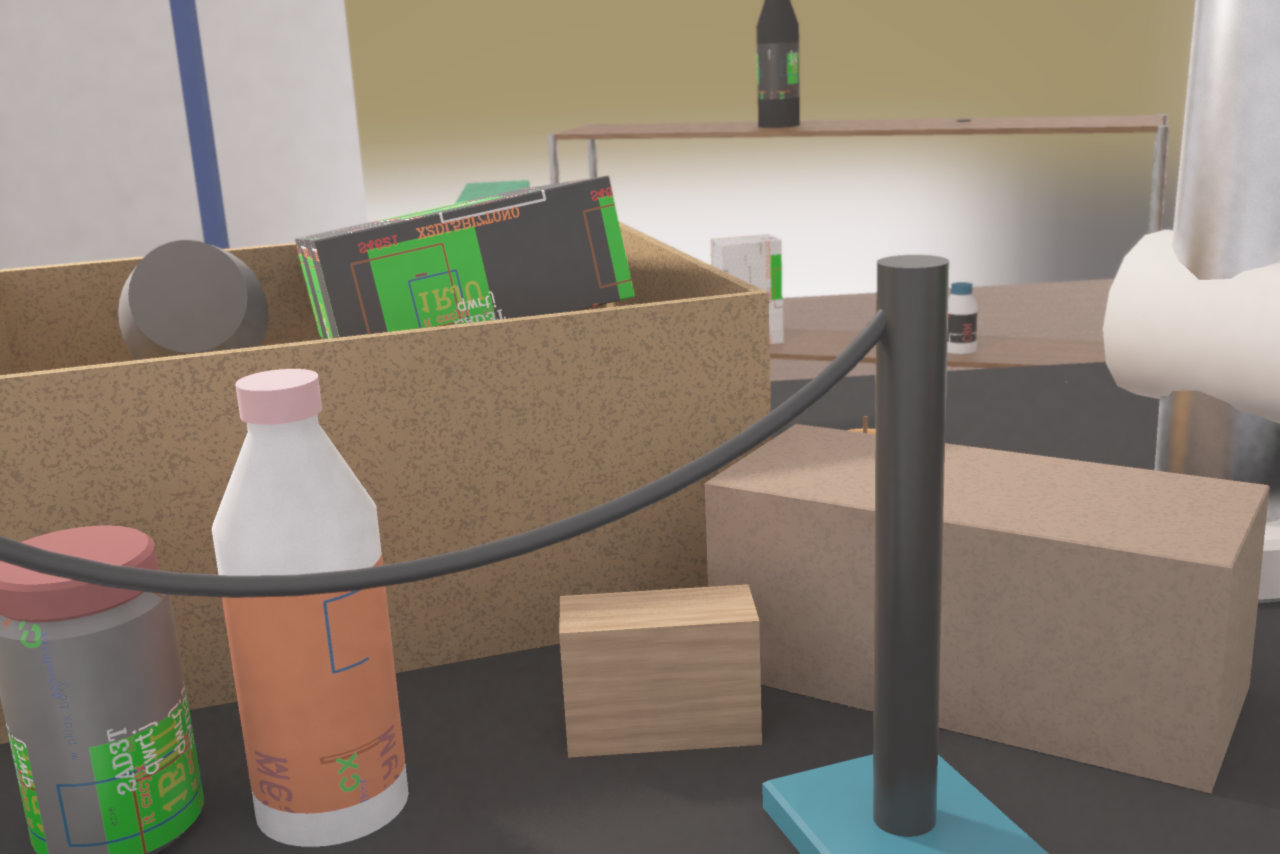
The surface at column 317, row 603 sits 50 centimeters from the camera.
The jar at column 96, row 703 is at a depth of 50 centimeters.
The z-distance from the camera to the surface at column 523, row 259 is 68 centimeters.
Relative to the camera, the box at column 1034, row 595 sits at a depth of 55 centimeters.
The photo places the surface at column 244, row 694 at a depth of 52 centimeters.
